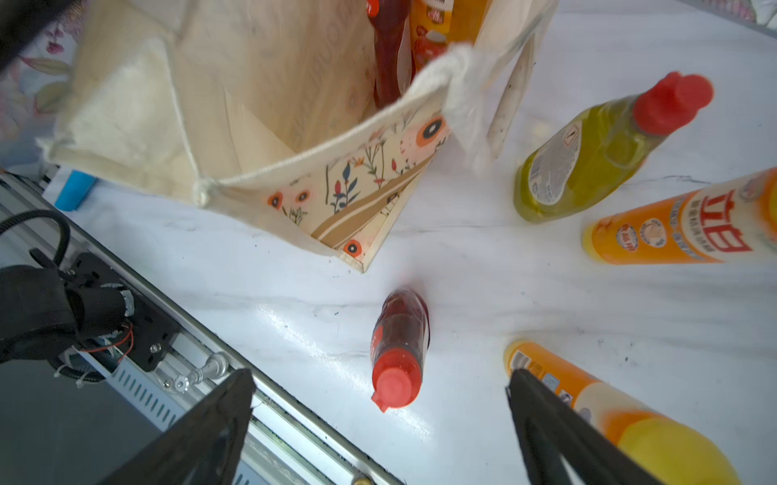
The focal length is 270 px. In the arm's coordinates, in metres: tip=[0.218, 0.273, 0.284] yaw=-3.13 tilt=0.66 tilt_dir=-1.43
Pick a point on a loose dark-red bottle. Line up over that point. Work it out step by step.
Loose dark-red bottle: pixel (400, 336)
Going straight down, the gripper lands at: (395, 338)
Gap right in the picture ≈ 0.003 m
Gap up in the picture ≈ 0.001 m
Picture right, in the arm's axes = (cos(yaw), sin(yaw)) = (cos(-3.13), sin(-3.13)) = (-1.000, -0.012)
Picture up, in the arm's axes = (-sin(yaw), cos(yaw)) = (0.012, -1.000)
Move = gap right × picture right + gap up × picture up = 0.003 × (-1.000, -0.012) + 0.001 × (0.012, -1.000) = (-0.003, -0.001) m
Target = tip + move = (0.218, 0.273) + (-0.003, -0.001) = (0.215, 0.272) m
Length of the move = √((-0.003)² + (-0.001)²) = 0.003 m
Already lined up (within 0.02 m)? 0.003 < 0.02, so yes
